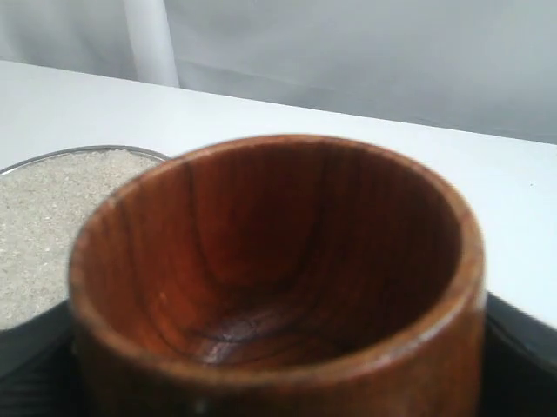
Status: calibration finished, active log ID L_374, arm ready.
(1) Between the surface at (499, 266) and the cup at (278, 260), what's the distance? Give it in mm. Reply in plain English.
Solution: As the crow flies, the surface at (499, 266) to the cup at (278, 260) is 299 millimetres.
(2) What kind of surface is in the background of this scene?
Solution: There is a plain white surface, like a tabletop.
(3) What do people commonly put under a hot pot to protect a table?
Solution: A trivet
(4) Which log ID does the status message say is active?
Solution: The active log ID is L_374.
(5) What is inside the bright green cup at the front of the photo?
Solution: The cup at the front is reddish-brown, not green, and it looks empty.
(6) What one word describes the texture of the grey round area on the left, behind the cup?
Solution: Grainy
